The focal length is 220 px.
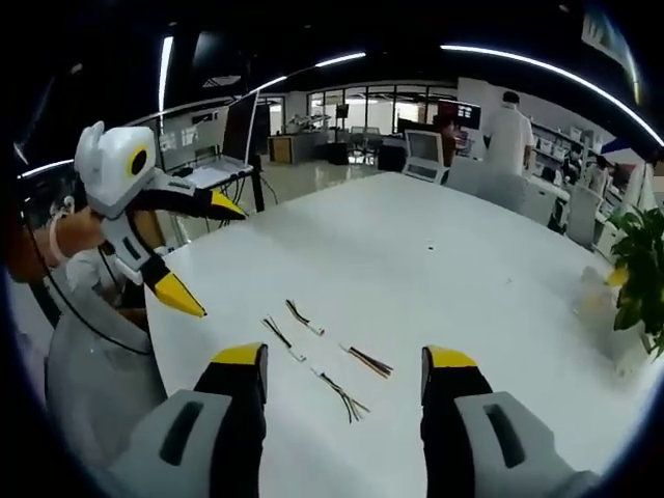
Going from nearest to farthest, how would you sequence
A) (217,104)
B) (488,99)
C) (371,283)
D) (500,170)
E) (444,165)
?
1. (371,283)
2. (500,170)
3. (444,165)
4. (488,99)
5. (217,104)

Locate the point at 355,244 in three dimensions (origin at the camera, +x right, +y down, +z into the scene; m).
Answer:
(0.039, -0.018, 0.511)

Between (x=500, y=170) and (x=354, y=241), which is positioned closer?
(x=354, y=241)

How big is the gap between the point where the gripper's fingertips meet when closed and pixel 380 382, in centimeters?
16.2

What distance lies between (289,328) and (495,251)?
0.54 meters

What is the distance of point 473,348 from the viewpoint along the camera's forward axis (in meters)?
0.27

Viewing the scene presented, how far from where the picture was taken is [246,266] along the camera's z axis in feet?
1.46

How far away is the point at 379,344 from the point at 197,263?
17.41 inches

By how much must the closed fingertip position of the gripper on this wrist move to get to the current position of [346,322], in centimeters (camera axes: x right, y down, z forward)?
(0.0, 5.2, 19.8)

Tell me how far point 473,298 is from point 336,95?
6536 millimetres

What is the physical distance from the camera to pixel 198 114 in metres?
4.10

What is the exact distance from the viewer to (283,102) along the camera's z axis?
5.06 m

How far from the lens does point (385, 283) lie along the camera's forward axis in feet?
1.30

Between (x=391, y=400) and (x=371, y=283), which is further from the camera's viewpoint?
(x=371, y=283)

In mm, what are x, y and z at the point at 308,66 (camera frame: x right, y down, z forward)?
(-729, -4496, 3855)

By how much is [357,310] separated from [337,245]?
0.20 metres

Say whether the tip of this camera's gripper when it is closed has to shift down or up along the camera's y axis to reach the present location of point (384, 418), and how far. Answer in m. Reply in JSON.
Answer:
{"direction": "down", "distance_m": 0.138}

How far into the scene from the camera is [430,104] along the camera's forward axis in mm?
4475

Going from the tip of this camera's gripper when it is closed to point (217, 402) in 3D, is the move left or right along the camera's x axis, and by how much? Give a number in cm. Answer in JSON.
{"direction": "left", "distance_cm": 5.3}

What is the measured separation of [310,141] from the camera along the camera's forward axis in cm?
471.2

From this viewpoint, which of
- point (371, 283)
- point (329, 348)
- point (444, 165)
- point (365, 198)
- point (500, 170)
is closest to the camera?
point (329, 348)

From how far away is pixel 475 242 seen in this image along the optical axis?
520 millimetres

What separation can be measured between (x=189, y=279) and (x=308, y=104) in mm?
6723

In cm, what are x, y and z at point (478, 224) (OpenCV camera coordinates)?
(46.0, -9.1, 61.1)

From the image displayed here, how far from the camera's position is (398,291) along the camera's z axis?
37.9 cm

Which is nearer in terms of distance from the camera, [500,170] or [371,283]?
[371,283]

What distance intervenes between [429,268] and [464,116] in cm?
320.8
